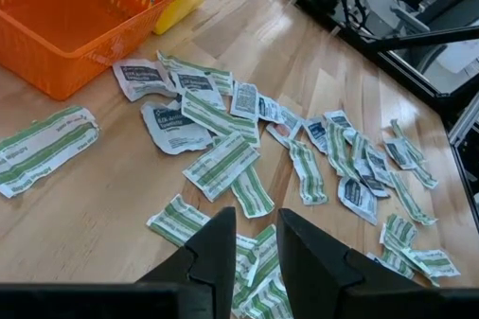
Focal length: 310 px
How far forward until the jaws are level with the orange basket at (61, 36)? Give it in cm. roughly 19.9 centimetres
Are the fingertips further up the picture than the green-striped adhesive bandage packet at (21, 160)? no
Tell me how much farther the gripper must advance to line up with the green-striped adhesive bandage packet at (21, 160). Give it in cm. roughly 9.0 centimetres
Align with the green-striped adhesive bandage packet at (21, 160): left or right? left
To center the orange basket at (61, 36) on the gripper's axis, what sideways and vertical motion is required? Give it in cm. left: 16.0 centimetres and up: 7.7 centimetres
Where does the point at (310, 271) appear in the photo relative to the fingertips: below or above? below
